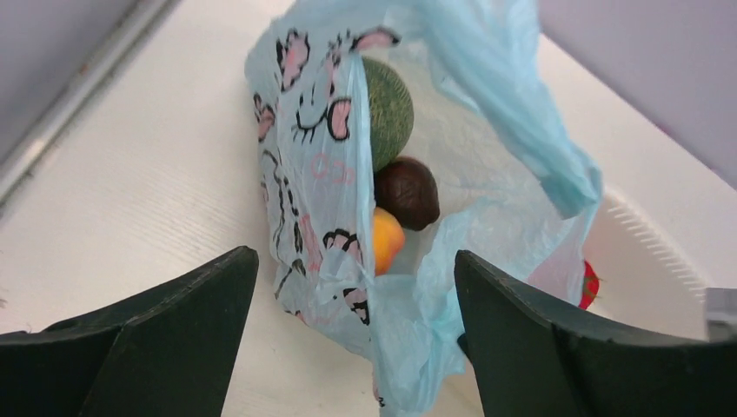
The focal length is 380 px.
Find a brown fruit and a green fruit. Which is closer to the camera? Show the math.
Brown fruit: pixel (405, 186), depth: about 39.6 cm
Green fruit: pixel (390, 100), depth: about 35.4 cm
Comparison: 35.4 < 39.6
Answer: green fruit
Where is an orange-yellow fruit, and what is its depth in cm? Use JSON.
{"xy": [388, 229], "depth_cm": 34.8}
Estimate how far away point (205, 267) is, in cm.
11.9
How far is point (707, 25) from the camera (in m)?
0.559
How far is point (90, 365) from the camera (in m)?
0.062
